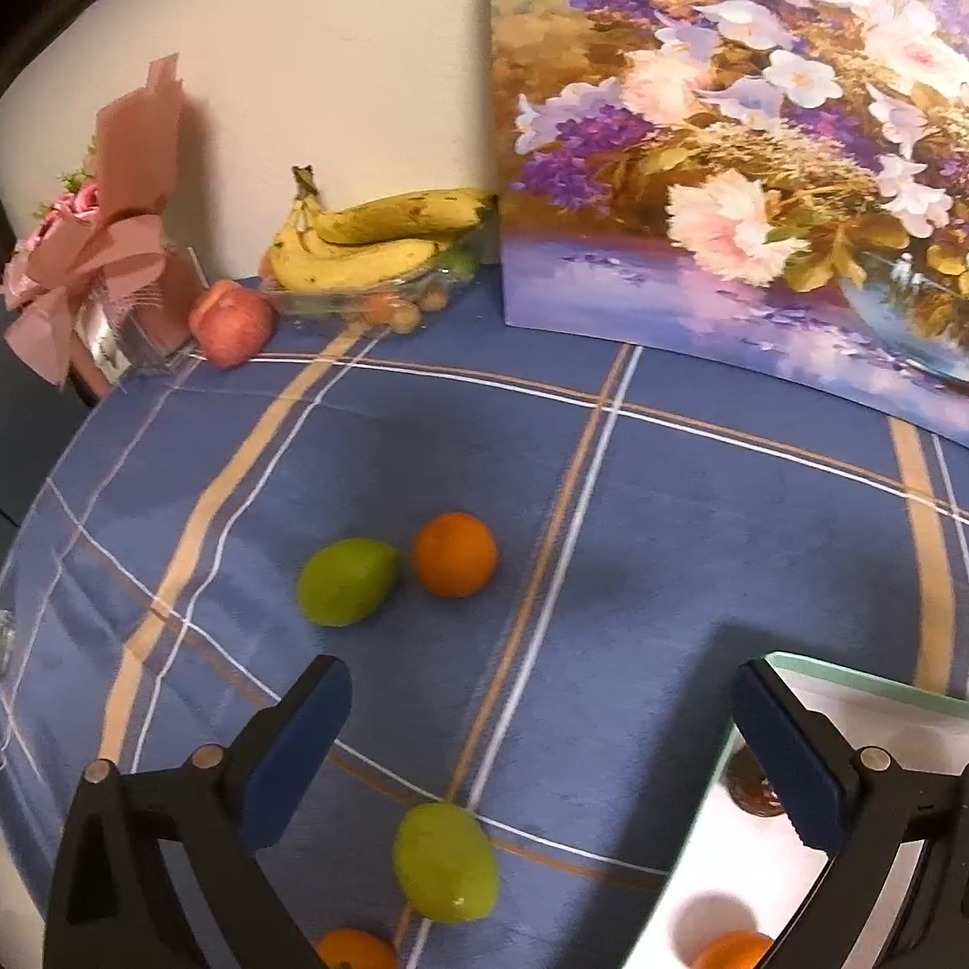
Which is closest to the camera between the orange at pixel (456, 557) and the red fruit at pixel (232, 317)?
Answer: Going with the orange.
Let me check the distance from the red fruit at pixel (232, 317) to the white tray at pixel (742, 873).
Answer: My estimate is 20.3 inches.
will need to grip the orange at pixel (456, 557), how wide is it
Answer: It's about 1.5 inches across.
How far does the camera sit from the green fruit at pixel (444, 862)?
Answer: It's roughly 4.9 inches from the lens.
